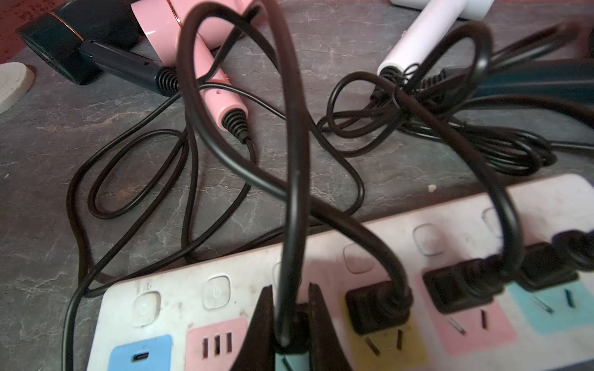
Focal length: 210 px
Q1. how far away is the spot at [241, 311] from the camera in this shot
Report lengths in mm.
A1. Roughly 113 millimetres from the viewpoint.

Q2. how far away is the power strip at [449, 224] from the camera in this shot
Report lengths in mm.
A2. Roughly 121 millimetres from the viewpoint.

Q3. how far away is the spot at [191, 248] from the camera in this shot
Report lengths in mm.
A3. Roughly 155 millimetres from the viewpoint.

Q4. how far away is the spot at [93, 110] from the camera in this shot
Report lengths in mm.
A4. Roughly 262 millimetres from the viewpoint.

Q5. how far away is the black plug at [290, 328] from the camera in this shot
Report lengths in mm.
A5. Roughly 61 millimetres from the viewpoint.

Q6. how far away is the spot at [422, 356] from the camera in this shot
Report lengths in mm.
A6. Roughly 96 millimetres from the viewpoint.

